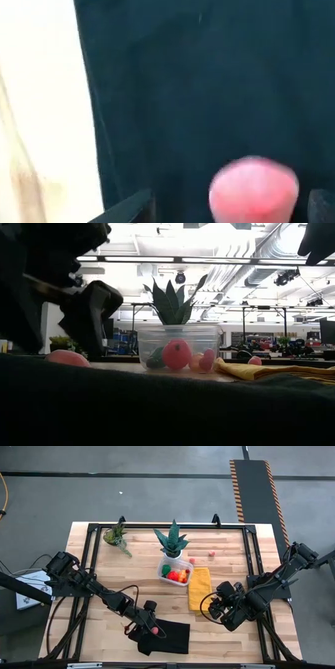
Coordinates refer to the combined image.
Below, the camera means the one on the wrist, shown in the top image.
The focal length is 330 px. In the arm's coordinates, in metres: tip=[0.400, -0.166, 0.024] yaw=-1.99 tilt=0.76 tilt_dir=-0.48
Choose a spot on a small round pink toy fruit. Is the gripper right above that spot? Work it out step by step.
Small round pink toy fruit: pixel (252, 202)
Where the gripper would land: (235, 213)
Gap right in the image ≈ 0.006 m
Gap up in the image ≈ 0.004 m
Image right, in the arm's axes = (cos(yaw), sin(yaw)) = (cos(-1.99), sin(-1.99)) = (-0.407, -0.913)
Image up, in the arm's axes = (-sin(yaw), cos(yaw)) = (0.913, -0.407)
Move = gap right × image right + gap up × image up = 0.006 × (-0.407, -0.913) + 0.004 × (0.913, -0.407) = (0.001, -0.007) m
New position = tip + move = (0.400, -0.166) + (0.001, -0.007) = (0.401, -0.173) m
Distance to move = √(0.001² + (-0.007)²) = 0.007 m
Lined up (within 0.02 m)? 0.007 < 0.02, so yes
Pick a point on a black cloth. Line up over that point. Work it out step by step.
Black cloth: pixel (186, 67)
Where the gripper would land: (235, 213)
Gap right in the image ≈ -0.020 m
Gap up in the image ≈ 0.081 m
Image right, in the arm's axes = (cos(yaw), sin(yaw)) = (cos(-1.99), sin(-1.99)) = (-0.407, -0.913)
Image up, in the arm's axes = (-sin(yaw), cos(yaw)) = (0.913, -0.407)
Move = gap right × image right + gap up × image up = -0.020 × (-0.407, -0.913) + 0.081 × (0.913, -0.407) = (0.082, -0.015) m
New position = tip + move = (0.400, -0.166) + (0.082, -0.015) = (0.482, -0.181) m
Distance to move = √(0.082² + (-0.015)²) = 0.083 m
Lined up before the move (within 0.02 m)? 0.083 ≥ 0.02, so no
